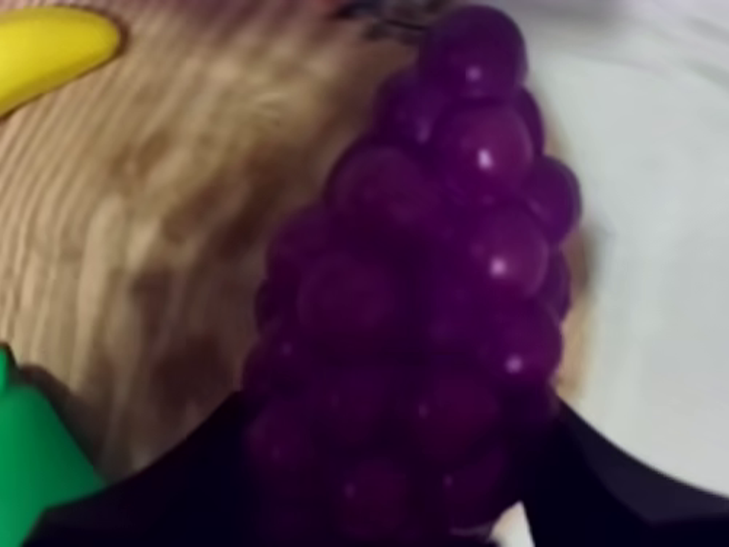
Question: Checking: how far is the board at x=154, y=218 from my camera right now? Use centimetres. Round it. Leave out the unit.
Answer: 17

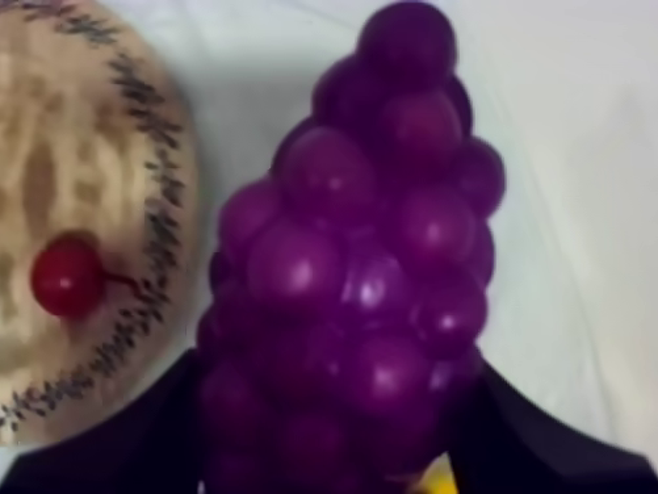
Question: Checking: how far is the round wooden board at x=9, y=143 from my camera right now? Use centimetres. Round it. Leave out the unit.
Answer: 27

